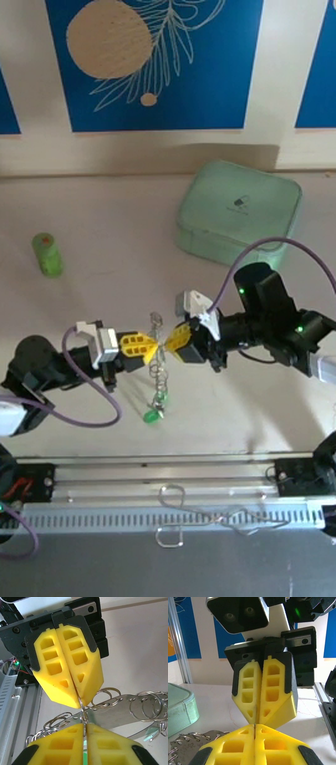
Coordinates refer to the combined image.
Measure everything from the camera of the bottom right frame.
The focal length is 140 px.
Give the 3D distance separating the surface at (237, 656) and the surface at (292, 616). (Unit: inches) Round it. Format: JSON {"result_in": 5}
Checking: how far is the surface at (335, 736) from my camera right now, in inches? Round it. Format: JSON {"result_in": 14}
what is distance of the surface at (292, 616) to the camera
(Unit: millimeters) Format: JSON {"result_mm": 222}
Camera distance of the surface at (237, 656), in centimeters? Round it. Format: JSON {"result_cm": 16}
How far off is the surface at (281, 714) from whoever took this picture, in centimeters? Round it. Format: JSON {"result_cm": 11}
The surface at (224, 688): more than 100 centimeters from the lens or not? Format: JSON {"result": false}
